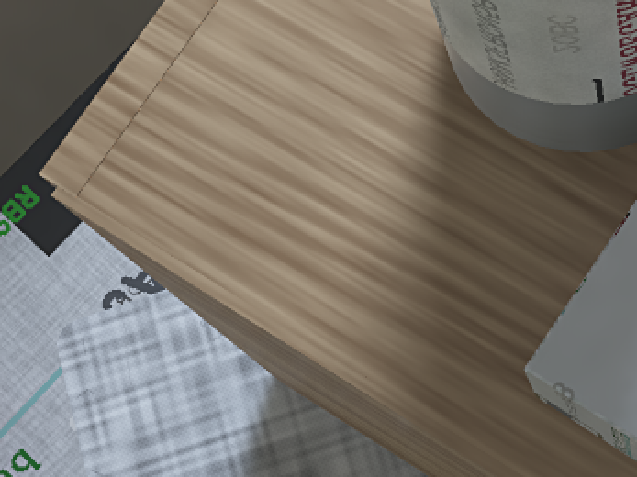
Query: Which of pixel column 221, row 109 and pixel column 0, row 454 is the camera farther from?
1. pixel column 221, row 109 2. pixel column 0, row 454
Result: 2
Query: does the camera sit more than 0.21m from pixel column 421, row 377
1. Yes 2. No
Result: 1
Query: Say the depth of pixel column 461, row 105.
1. 0.321m 2. 0.216m 3. 0.478m
Result: 3
Query: Please identify which of pixel column 505, row 303 and pixel column 109, row 246 is nearest the camera.
1. pixel column 505, row 303 2. pixel column 109, row 246
Result: 1
